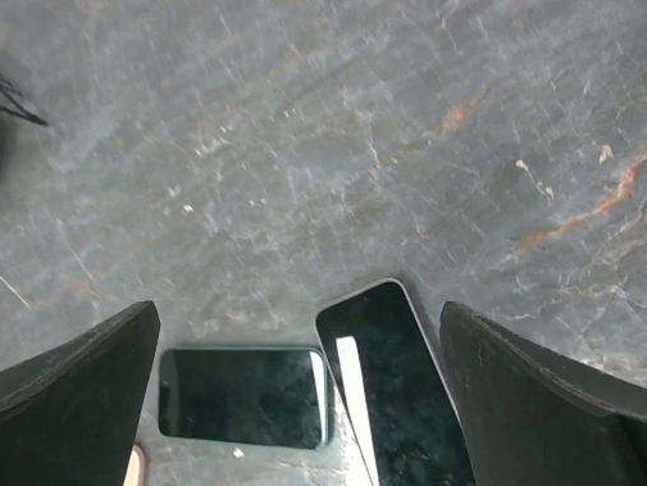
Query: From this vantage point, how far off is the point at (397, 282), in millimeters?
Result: 339 mm
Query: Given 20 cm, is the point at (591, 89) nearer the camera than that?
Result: no
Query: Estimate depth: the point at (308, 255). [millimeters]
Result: 379 mm
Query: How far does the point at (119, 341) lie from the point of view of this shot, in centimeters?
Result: 11.8 cm
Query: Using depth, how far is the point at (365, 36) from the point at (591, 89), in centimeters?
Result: 16.5 cm
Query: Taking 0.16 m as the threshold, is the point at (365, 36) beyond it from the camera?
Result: yes
